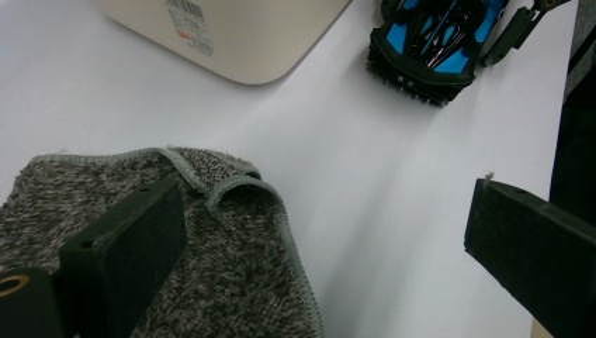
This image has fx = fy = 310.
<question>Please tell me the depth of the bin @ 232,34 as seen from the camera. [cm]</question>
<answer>Around 15.9 cm.</answer>
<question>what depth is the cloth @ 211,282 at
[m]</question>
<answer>Looks like 0.123 m.</answer>
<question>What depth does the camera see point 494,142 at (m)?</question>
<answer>0.197 m, roughly.</answer>
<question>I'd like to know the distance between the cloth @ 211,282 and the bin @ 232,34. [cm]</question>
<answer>Roughly 12.2 cm in a straight line.</answer>
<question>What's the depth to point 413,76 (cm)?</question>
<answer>Looks like 18.3 cm.</answer>
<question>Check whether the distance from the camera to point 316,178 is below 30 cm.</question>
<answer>Yes</answer>
